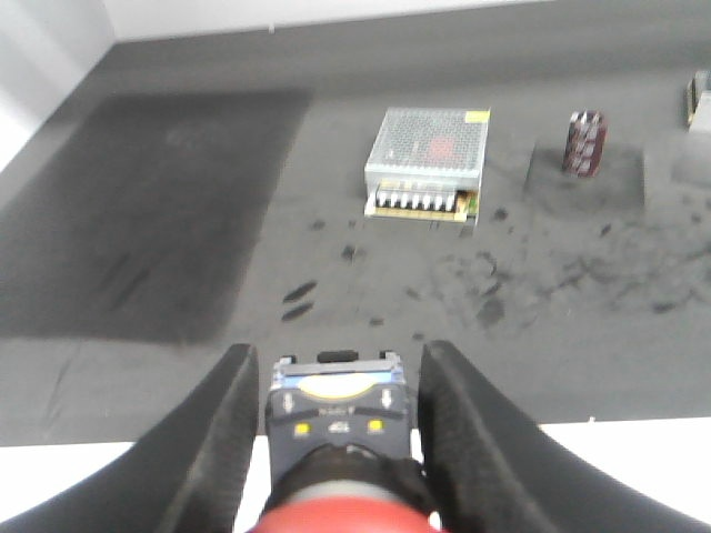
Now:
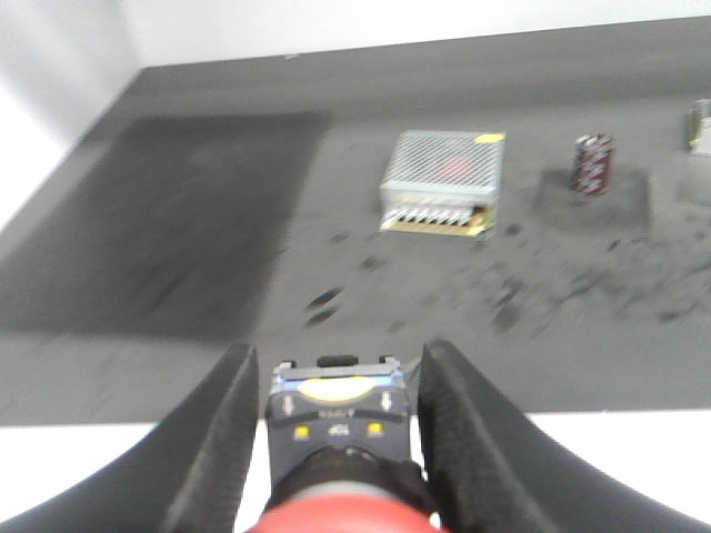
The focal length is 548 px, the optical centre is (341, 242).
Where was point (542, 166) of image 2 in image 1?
[531, 145]
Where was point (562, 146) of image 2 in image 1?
[553, 123]
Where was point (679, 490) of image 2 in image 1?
[673, 502]
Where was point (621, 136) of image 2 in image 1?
[615, 112]
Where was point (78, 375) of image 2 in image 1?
[38, 378]
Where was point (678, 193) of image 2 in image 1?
[673, 174]
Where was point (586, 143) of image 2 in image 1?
[578, 122]
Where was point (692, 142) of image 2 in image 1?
[690, 119]
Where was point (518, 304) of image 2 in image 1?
[504, 297]
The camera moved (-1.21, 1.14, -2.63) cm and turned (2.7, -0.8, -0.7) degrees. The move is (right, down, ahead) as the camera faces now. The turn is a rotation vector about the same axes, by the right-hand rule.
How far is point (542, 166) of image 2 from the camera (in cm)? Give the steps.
Match in image 1: (531, 145)
Lens distortion: small
With the camera's turn undone = (531, 145) rotated by (-2.7, 0.8, 0.7) degrees = (539, 173)
Shift in y = 173 - 166 = 7 px, too small to triangulate
Estimated depth ≈ 56.8 cm
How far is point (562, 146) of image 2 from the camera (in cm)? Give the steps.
Match in image 1: (553, 123)
Lens distortion: small
With the camera's turn undone = (553, 123) rotated by (-2.7, 0.8, 0.7) degrees = (561, 152)
Shift in y = 152 - 146 = 6 px, too small to triangulate
Estimated depth ≈ 59.6 cm
